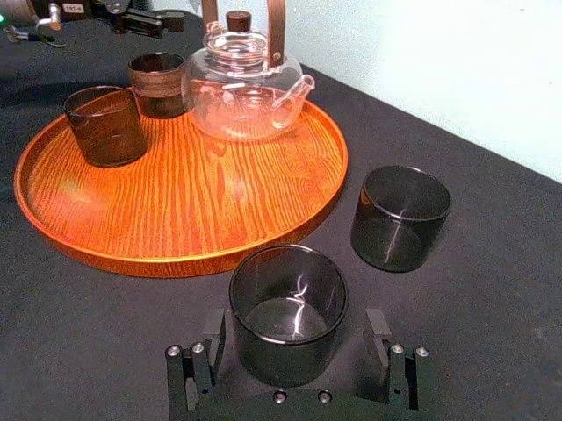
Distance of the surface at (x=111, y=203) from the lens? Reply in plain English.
31.4cm, roughly.

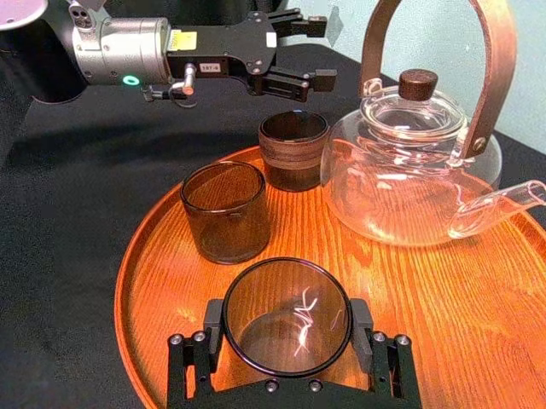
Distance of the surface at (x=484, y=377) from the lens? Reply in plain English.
19.5cm, roughly.

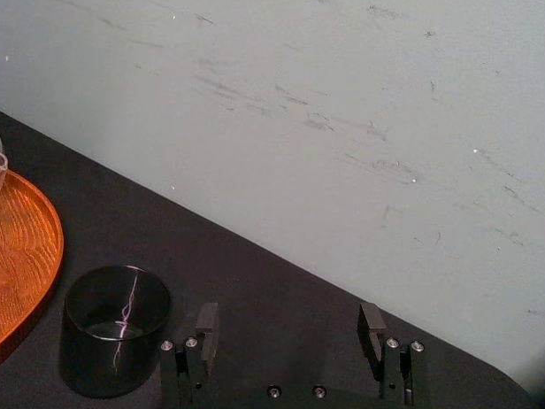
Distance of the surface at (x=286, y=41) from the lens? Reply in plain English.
36.3cm, roughly.

